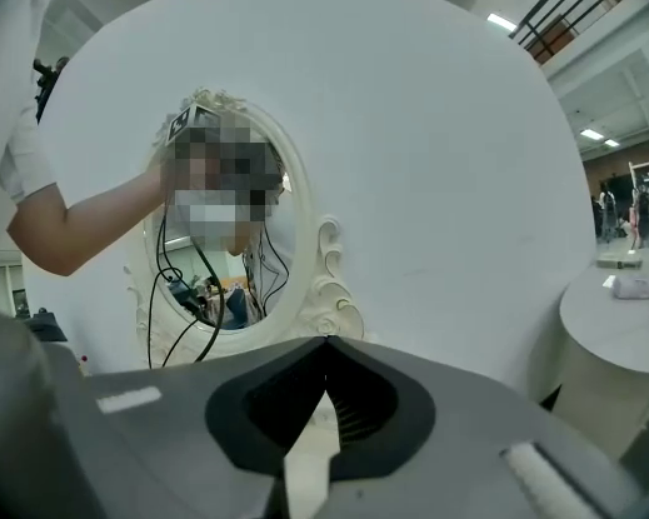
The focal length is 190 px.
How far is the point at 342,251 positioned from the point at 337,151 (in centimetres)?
23.0

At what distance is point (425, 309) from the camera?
1.391 ft

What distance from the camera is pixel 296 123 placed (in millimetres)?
381

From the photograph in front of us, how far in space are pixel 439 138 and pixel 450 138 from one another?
4.0 cm

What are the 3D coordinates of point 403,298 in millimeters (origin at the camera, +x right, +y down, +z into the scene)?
(185, 93, 421)

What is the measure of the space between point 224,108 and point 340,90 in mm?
303

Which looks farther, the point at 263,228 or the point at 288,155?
the point at 263,228

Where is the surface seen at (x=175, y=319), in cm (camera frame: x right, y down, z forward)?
(-39.3, 16.3, 42.1)

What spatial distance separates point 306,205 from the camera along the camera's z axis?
1.271 feet

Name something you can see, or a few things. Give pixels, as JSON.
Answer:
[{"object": "mirror", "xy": [221, 251]}]

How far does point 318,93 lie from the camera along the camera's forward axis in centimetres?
37.9

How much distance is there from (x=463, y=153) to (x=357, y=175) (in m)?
0.324

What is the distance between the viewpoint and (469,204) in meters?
0.408

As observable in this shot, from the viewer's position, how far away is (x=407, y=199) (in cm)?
40.4

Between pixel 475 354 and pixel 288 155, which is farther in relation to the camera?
pixel 475 354

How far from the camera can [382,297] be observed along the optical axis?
419 mm

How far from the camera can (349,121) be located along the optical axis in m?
0.386
